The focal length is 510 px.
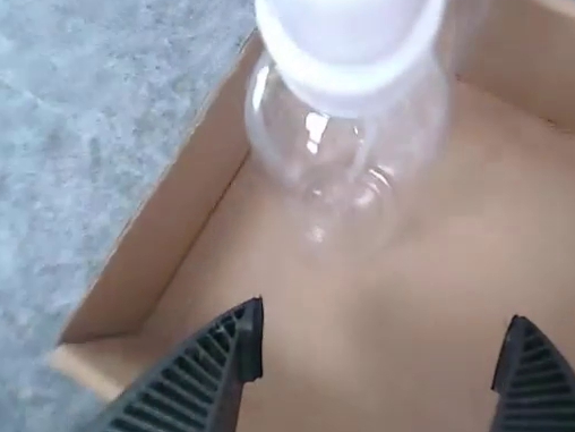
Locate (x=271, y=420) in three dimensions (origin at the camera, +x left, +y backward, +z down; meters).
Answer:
(0.006, -0.169, 0.068)

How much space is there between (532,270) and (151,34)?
0.17 metres

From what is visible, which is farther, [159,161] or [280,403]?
[159,161]

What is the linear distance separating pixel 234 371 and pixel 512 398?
5.7cm

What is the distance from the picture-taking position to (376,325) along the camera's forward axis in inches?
6.91

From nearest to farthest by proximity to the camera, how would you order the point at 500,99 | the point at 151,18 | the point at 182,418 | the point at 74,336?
the point at 182,418 → the point at 74,336 → the point at 500,99 → the point at 151,18

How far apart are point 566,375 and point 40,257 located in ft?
0.57

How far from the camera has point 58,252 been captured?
193mm

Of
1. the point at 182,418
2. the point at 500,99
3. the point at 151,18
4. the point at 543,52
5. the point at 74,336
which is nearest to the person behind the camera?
the point at 182,418

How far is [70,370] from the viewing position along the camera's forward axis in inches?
4.88

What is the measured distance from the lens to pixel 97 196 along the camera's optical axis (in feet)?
0.65

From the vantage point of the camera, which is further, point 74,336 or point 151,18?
point 151,18

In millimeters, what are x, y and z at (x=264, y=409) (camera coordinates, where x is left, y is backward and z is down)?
(8, -171, 65)

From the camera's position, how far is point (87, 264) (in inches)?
7.51

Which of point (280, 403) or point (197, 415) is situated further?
point (280, 403)

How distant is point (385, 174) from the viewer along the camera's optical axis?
0.624 ft

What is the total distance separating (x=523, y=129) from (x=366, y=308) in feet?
0.30

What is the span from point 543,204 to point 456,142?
3.9cm

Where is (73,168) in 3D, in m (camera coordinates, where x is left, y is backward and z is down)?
(0.082, -0.202, -0.018)

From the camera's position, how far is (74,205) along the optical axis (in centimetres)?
19.8

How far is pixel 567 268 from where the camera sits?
0.17 m

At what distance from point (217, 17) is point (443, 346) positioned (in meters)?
0.16

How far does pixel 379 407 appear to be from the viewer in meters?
0.17
